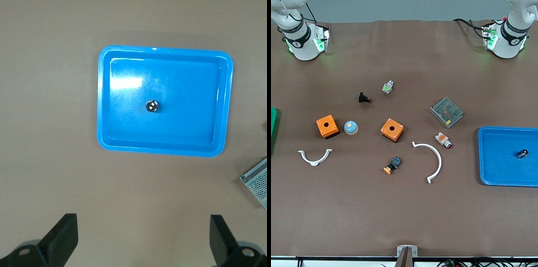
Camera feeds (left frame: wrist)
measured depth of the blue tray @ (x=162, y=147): 598 mm.
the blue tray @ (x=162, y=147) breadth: 335 mm.
